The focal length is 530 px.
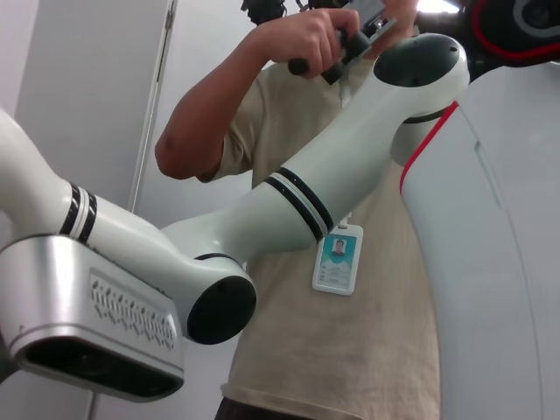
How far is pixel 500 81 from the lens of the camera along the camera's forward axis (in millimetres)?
330

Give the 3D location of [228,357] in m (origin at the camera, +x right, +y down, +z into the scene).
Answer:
(-0.112, 0.359, 1.323)

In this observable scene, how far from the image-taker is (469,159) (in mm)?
341

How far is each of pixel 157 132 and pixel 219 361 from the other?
57.2 centimetres

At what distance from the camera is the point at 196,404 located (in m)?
1.292

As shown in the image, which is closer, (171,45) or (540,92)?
(540,92)

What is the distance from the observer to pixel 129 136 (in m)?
1.212

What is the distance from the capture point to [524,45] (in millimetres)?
276

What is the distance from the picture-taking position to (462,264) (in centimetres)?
33.2

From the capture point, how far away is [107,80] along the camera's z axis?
48.13 inches

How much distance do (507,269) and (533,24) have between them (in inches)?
5.17

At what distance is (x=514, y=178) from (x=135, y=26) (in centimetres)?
111.6

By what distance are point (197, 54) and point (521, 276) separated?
1.102 m

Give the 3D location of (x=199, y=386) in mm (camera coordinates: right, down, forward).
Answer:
(-179, 420, 1293)

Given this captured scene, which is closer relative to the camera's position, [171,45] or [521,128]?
[521,128]

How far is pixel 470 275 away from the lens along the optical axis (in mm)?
325

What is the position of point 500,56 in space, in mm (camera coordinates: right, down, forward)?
(121, -84, 289)

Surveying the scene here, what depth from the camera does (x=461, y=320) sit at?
326 mm

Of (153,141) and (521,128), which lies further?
(153,141)

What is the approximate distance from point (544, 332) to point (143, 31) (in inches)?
45.70

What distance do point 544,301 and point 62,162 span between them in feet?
3.657
